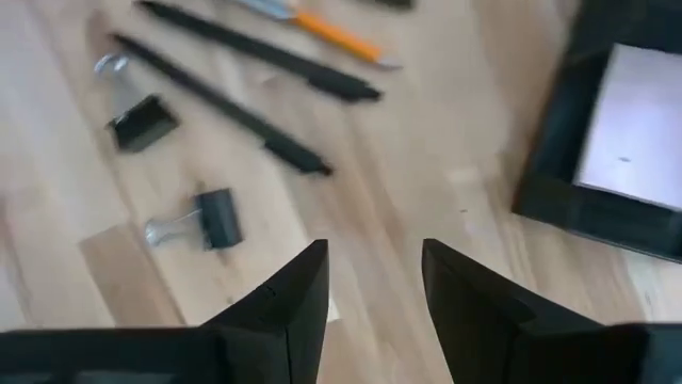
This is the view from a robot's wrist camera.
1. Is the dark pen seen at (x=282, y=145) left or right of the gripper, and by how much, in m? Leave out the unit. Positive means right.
-0.047
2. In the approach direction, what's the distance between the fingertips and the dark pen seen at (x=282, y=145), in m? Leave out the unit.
0.097
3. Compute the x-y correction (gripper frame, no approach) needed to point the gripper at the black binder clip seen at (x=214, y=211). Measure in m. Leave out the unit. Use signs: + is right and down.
[-0.085, 0.021]
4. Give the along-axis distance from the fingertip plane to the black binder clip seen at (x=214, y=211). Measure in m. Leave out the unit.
0.081
